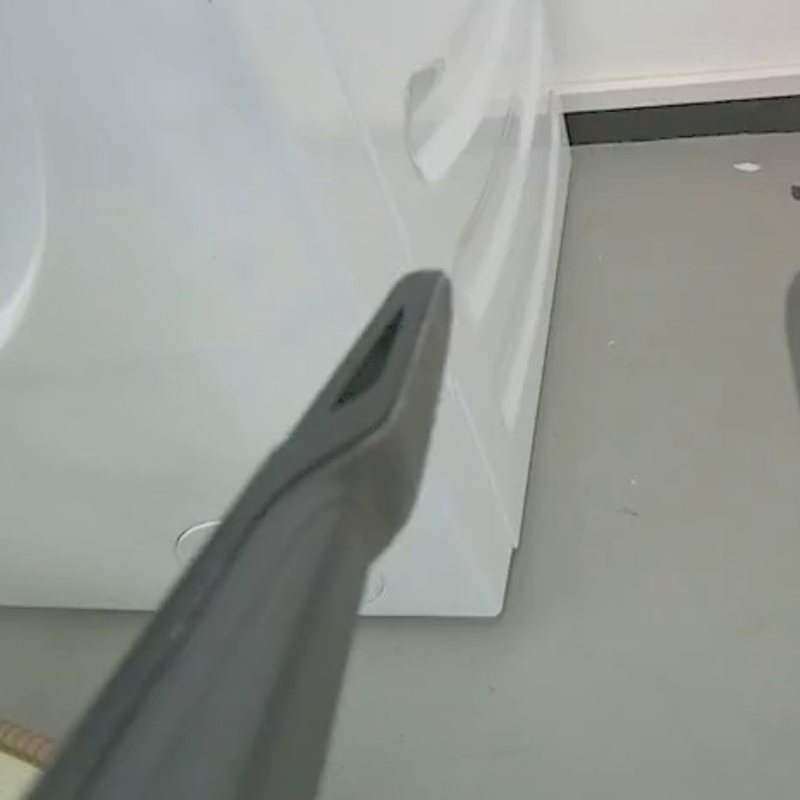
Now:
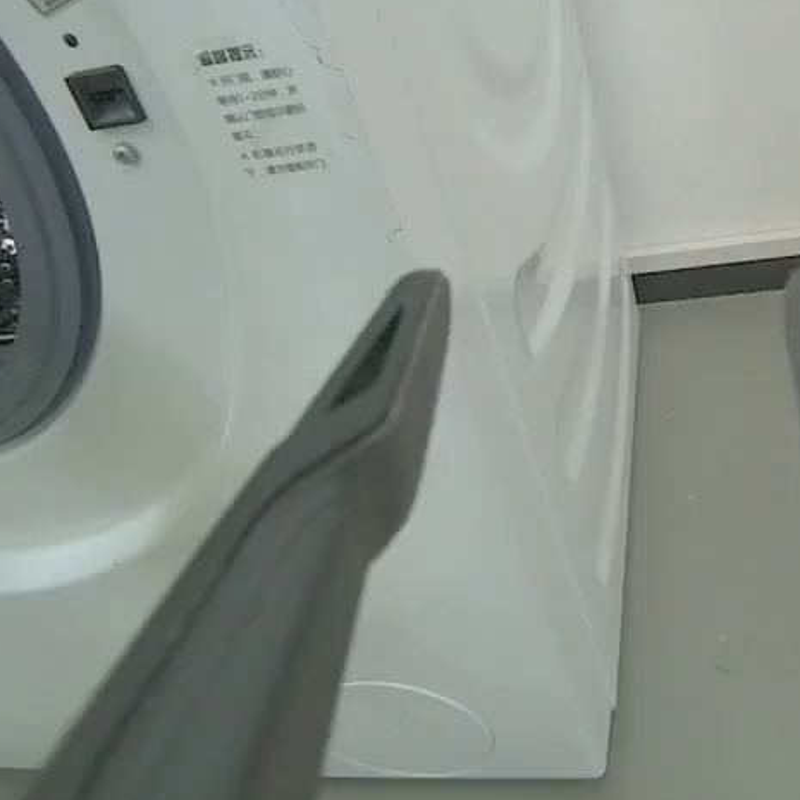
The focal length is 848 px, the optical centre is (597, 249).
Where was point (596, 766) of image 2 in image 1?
[491, 605]
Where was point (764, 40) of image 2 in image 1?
out of view
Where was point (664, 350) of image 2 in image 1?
[596, 193]
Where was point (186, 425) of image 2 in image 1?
[2, 237]
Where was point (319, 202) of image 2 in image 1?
out of view
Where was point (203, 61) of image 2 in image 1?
out of view
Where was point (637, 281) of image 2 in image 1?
[569, 120]
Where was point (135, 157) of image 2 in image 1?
out of view
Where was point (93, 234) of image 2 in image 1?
out of view
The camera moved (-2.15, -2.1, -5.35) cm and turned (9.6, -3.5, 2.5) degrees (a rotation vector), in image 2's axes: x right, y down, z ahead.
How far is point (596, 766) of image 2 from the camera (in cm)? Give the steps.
Same point in image 1: (491, 605)
Lens distortion: small
Corrected for the turn = (491, 605) rotated by (-9.6, 3.5, -2.5) degrees = (556, 788)
Shift in x = 556 - 596 = -40 px
Pixels from centre = 556 - 597 = -41 px
Depth = (focal length · move right - pixels from centre · move ahead) / shift = (848 · (-2.15) - (-41) · (-5.35)) / (-40) = (-1823.2 - 219.35) / (-40) = -2042.55 / (-40) = 51.1 cm
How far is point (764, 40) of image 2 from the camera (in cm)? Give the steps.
Same point in image 1: out of view, so can't triangulate
Depth by eye ≈ 77.6 cm
